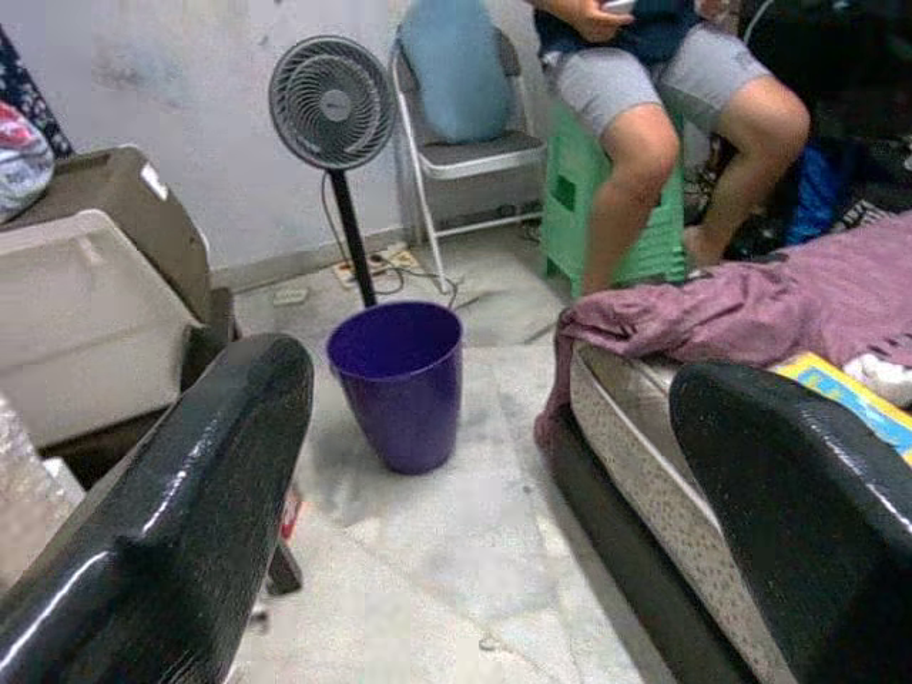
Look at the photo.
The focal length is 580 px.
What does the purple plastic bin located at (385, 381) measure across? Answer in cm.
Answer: 21.3 cm
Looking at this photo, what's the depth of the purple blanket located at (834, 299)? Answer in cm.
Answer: 80.8 cm
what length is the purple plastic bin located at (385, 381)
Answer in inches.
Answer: 13.0 in
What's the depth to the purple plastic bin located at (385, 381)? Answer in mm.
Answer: 969 mm
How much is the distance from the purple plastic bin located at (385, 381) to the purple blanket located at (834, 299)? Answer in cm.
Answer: 68.3 cm
